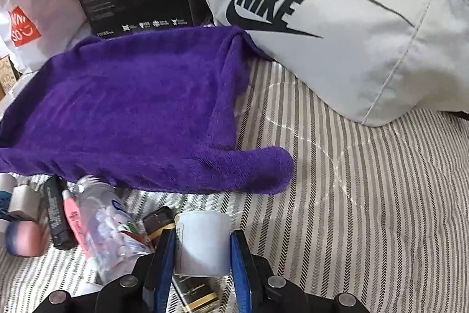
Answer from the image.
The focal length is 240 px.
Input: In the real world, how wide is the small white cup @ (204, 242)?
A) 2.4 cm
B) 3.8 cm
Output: A) 2.4 cm
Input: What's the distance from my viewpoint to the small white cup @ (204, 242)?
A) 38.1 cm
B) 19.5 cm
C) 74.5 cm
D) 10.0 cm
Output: D) 10.0 cm
